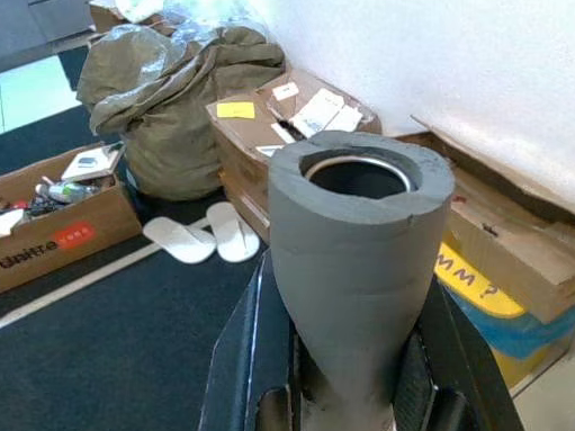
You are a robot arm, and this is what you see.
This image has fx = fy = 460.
The range from the camera to the surface at (438, 402) is 6.7 centimetres.
The camera sees the surface at (191, 152) at a depth of 122.4 centimetres.
The camera's distance to the surface at (43, 352) comes out to 104.6 centimetres.
